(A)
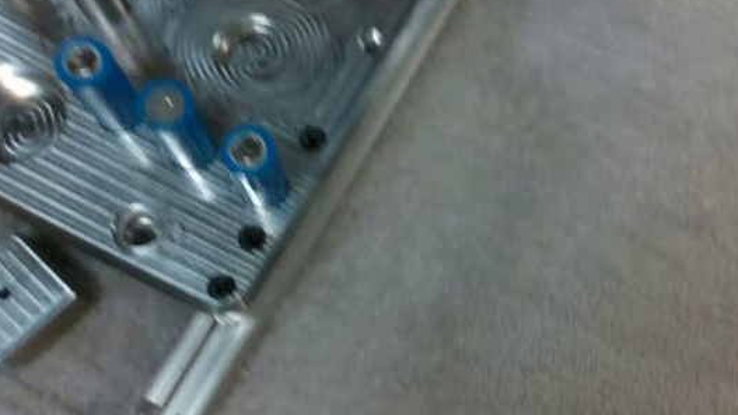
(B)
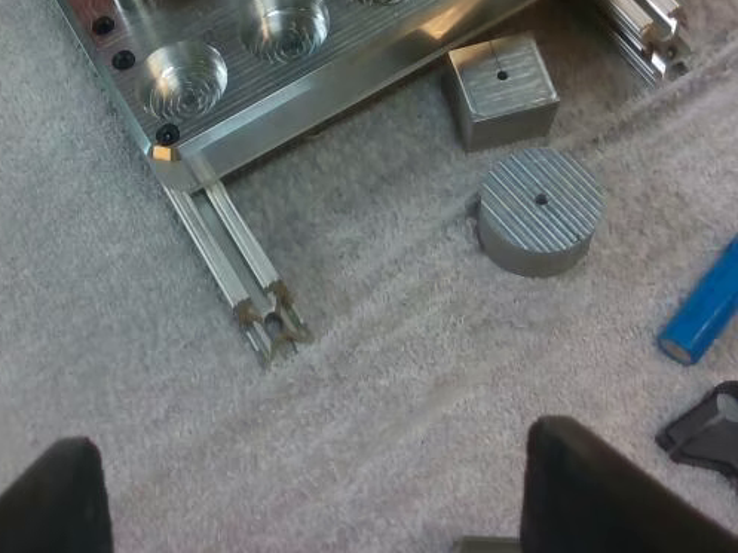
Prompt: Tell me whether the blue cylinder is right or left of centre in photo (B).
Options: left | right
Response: right

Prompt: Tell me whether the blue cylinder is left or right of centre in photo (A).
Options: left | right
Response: left

